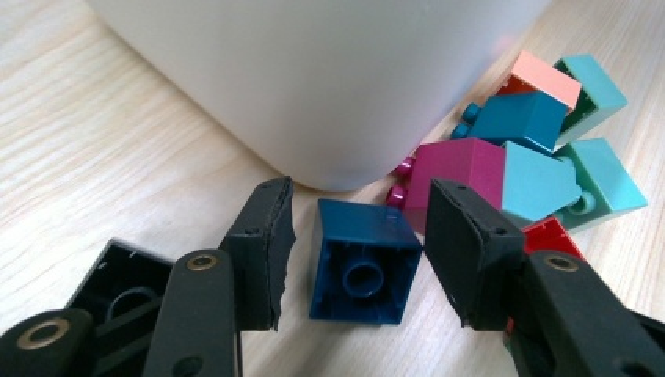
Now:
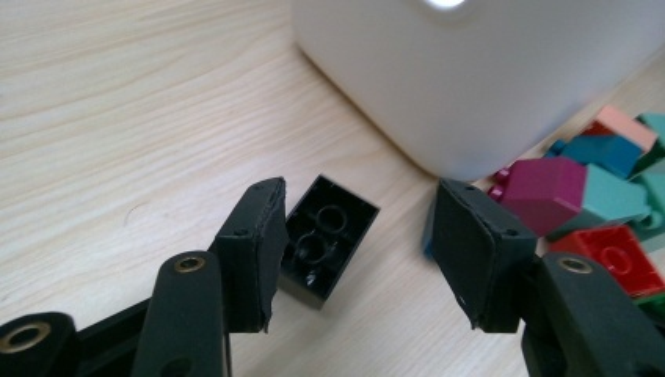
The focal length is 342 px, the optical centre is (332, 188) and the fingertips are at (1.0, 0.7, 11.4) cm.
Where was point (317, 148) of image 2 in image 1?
[144, 172]
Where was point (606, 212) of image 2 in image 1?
[531, 206]
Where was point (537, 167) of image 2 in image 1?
[444, 153]
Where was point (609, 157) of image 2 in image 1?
[529, 127]
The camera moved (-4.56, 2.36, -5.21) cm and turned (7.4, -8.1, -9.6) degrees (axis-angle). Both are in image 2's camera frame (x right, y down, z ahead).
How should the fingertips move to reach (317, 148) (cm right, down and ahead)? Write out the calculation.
In image 1: (144, 172)
Lens distortion: small
Corrected for the turn = (144, 172) rotated by (-7.4, 8.1, 9.6) degrees = (204, 190)
Parallax in x = 204 - 317 = -113 px
Pixels from centre = 204 - 332 = -128 px
Depth = (focal length × move right - pixels from centre × move ahead) / parallax = (342 × (-4.56) - (-128) × (-5.21)) / (-113) = (-1559.52 - 666.88) / (-113) = -2226.4 / (-113) = 19.7 cm
Right of the camera = (x - centre x) × depth / focal length = (317 - 332) × 19.7 / 342 = -0.9 cm
Down from the camera = (y - centre y) × depth / focal length = (148 - 188) × 19.7 / 342 = -2.3 cm
Offset = (right, down, depth) - fingertips = (-0.9, -2.3, 19.7) - (1.0, 0.7, 11.4) = (-1.9, -3.0, 8.3) cm
Would closing now pinch that exact spot? no
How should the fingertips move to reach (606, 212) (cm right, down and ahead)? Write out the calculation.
In image 1: (531, 206)
Lens distortion: small
Corrected for the turn = (531, 206) rotated by (-7.4, 8.1, 9.6) degrees = (597, 297)
Parallax in y = 297 - 212 = 85 px
Pixels from centre = 297 - 188 = 109 px
Depth = (focal length × move down - pixels from centre × move ahead) / parallax = (342 × 2.36 - 109 × (-5.21)) / 85 = (807.12 - (-567.89)) / 85 = 1375.01 / 85 = 16.2 cm
Right of the camera = (x - centre x) × depth / focal length = (606 - 332) × 16.2 / 342 = 13.0 cm
Down from the camera = (y - centre y) × depth / focal length = (212 - 188) × 16.2 / 342 = 1.1 cm
Offset = (right, down, depth) - fingertips = (13.0, 1.1, 16.2) - (1.0, 0.7, 11.4) = (12.0, 0.4, 4.8) cm
Would closing now pinch that exact spot? no
